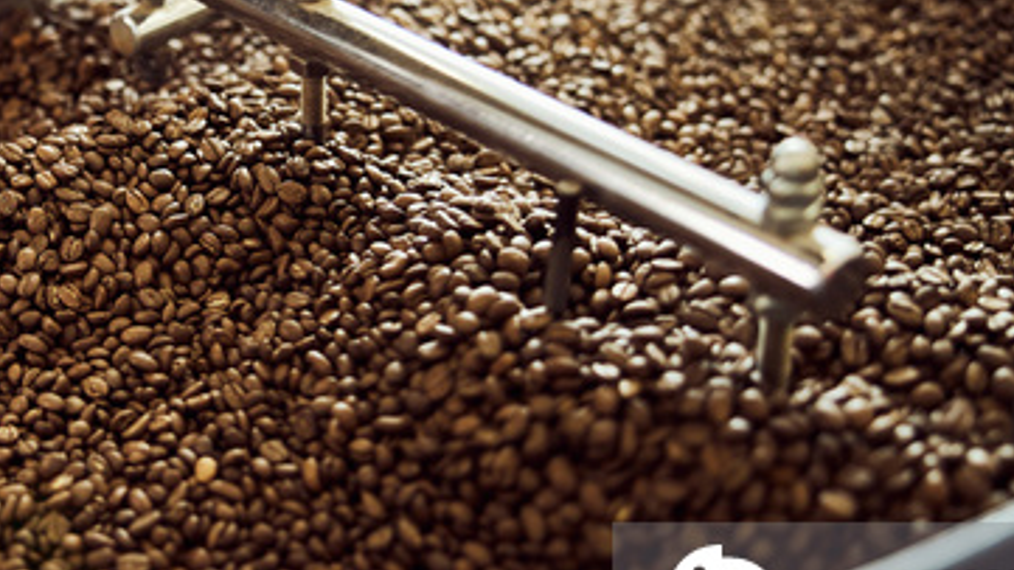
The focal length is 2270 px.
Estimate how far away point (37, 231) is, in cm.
76.5
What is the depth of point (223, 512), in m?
0.683
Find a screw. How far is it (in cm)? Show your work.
Location: (793, 226)
Edges: (768, 391), (799, 138)
Size in the image = √((799 - 768)² + (391 - 138)²) = 255 px
Physical size ≈ 6.8 cm
Distance = focal length × physical size / size in the image = 2270 × 6.8 / 255 = 60.5 cm
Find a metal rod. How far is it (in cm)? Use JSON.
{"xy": [487, 108], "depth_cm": 67.6}
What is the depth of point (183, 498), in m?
0.690
